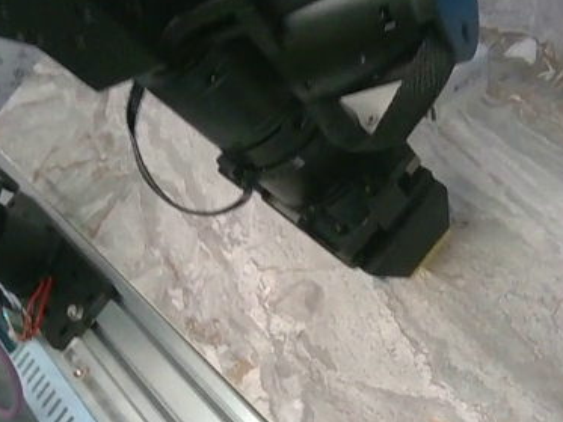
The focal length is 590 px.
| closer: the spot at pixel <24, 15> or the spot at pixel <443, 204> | spot at pixel <24, 15> |
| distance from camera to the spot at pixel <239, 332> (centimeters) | 39.9 |
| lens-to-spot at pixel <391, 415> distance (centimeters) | 32.4 |
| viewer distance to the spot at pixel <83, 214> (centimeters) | 54.1 |
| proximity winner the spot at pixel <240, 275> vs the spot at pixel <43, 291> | spot at pixel <240, 275> |
